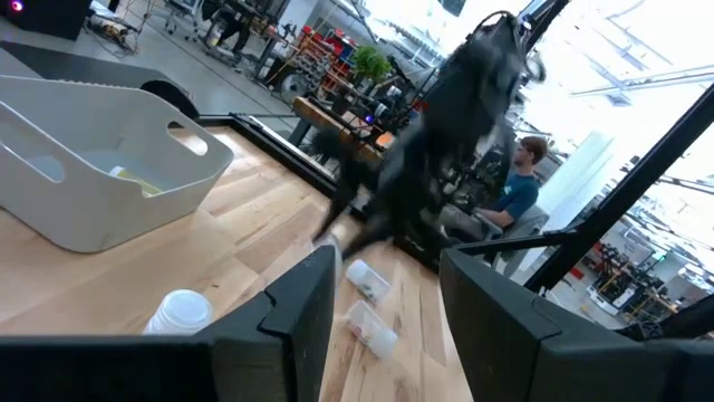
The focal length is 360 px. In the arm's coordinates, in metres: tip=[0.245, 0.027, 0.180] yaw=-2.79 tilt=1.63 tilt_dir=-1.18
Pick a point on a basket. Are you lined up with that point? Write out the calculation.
Basket: pixel (83, 130)
Spot straight below the gripper: below the picture
Error right in the picture ≈ -0.263 m
Error up in the picture ≈ 0.280 m
Picture right, in the arm's axes = (cos(yaw), sin(yaw)) = (cos(-2.79), sin(-2.79)) = (-0.939, -0.344)
Picture up, in the arm's axes = (-sin(yaw), cos(yaw)) = (0.344, -0.939)
Move = error right × picture right + error up × picture up = -0.263 × (-0.939, -0.344) + 0.280 × (0.344, -0.939) = (0.343, -0.172) m
Target = tip + move = (0.245, 0.027) + (0.343, -0.172) = (0.588, -0.145) m
Distance to move = √(0.343² + (-0.172)²) = 0.384 m
Lined up (within 0.02 m)? 0.384 ≥ 0.02, so no
